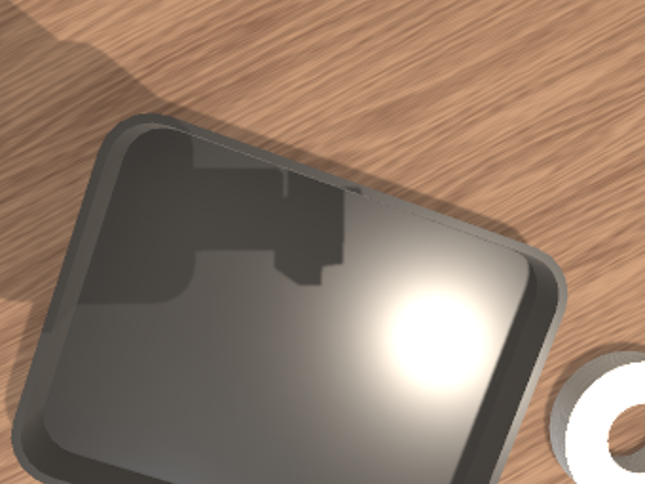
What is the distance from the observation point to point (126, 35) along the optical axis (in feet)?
0.964

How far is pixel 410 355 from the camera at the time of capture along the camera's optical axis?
308 mm

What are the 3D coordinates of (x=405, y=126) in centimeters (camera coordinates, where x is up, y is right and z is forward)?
(5.0, 3.6, 30.2)

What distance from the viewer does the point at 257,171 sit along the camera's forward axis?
298 millimetres

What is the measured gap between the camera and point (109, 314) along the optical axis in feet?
0.986

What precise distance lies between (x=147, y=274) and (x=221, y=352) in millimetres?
46

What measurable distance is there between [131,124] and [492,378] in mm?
188

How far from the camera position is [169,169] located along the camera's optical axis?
0.973ft

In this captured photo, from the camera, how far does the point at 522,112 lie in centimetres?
30.4

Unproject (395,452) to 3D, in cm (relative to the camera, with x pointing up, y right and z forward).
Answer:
(-9.6, 3.3, 31.2)

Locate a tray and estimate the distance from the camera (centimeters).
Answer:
(281, 350), 30.5 centimeters

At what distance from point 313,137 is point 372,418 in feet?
0.418

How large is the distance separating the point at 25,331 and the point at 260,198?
117 millimetres

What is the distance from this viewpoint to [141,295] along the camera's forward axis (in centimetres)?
30.0

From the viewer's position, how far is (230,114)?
0.980 feet
